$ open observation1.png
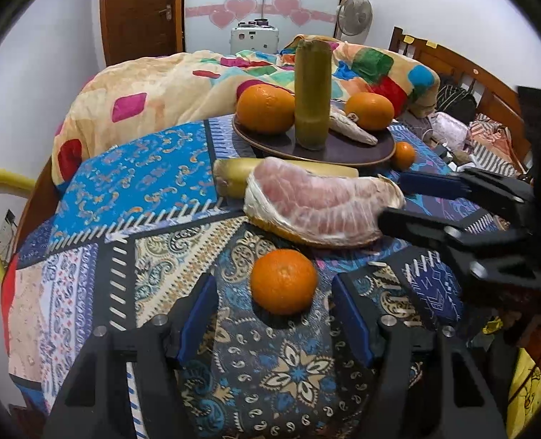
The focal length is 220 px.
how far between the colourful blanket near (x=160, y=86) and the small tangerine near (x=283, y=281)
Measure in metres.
0.558 m
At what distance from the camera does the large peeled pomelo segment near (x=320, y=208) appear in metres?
0.136 m
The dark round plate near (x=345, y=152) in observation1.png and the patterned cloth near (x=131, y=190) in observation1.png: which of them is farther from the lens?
The dark round plate
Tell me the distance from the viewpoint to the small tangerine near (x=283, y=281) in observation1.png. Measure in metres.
0.104 m
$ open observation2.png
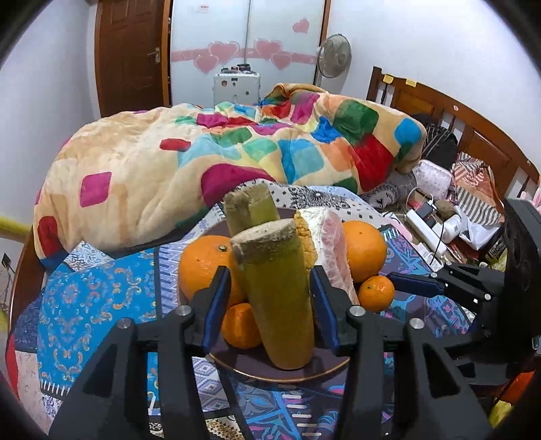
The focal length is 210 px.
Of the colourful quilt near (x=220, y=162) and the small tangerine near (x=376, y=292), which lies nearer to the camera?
The small tangerine
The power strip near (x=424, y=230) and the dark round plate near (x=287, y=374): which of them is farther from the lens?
The power strip
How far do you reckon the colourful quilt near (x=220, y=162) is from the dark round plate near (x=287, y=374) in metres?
0.356 m
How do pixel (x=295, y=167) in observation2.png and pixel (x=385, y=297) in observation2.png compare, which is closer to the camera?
Pixel (x=385, y=297) in observation2.png
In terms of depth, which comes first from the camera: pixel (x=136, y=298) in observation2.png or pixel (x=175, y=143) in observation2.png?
Pixel (x=136, y=298) in observation2.png
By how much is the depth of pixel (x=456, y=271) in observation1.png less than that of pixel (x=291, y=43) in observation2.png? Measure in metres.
1.394 m
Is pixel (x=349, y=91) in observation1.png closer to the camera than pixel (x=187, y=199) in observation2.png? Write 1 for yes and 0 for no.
0
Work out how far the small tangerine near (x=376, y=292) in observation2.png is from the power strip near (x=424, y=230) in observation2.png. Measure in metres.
0.532 m
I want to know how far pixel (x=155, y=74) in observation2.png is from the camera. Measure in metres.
1.633 m
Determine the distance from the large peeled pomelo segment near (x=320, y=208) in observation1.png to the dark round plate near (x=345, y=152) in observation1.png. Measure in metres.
0.115 m
